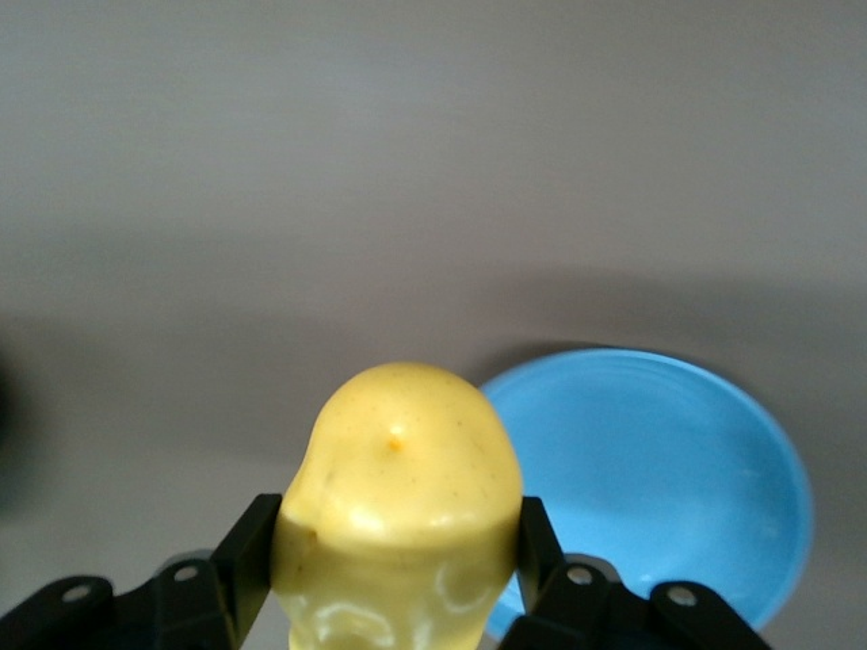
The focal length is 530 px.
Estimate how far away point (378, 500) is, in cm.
12.9
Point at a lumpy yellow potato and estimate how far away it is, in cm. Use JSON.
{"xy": [396, 531], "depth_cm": 12.7}
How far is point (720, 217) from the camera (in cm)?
25.4
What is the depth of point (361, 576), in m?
0.127
